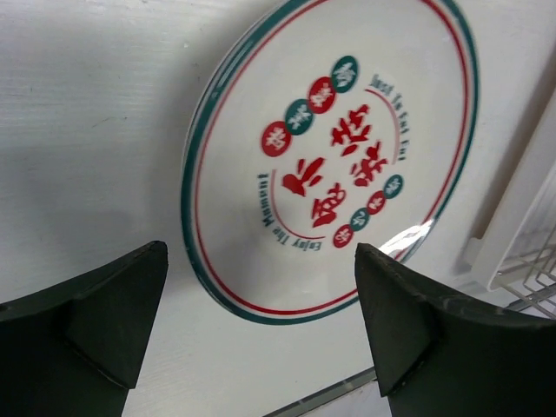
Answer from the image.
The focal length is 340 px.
In a top-bottom mirrored copy of this photo, which side shows the dish rack at pixel 510,271, left or right?
Answer:
right
In a 1x2 grid whose cells are indexed by decreasing x, which cell contains the dish rack at pixel 510,271, column 0 or column 1?
Answer:
column 0
